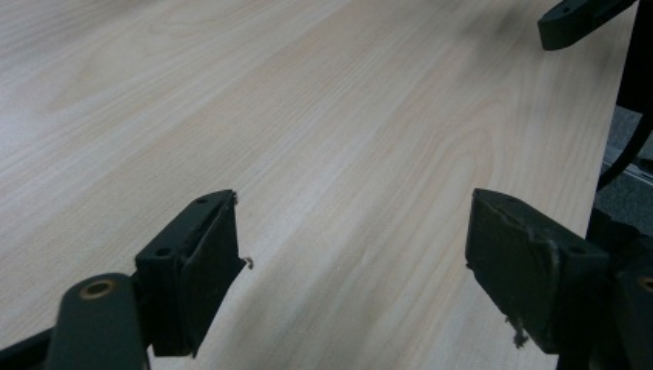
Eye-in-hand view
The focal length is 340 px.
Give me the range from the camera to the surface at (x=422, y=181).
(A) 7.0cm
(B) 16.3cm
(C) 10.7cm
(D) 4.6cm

B

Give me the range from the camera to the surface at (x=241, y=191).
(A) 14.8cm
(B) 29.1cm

A

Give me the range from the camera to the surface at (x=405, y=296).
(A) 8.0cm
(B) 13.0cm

B

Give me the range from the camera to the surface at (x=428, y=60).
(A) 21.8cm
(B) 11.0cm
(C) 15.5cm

A

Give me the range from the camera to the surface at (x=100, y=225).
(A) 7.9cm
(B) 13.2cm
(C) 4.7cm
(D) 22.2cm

B

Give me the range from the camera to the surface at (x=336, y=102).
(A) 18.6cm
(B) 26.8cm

A

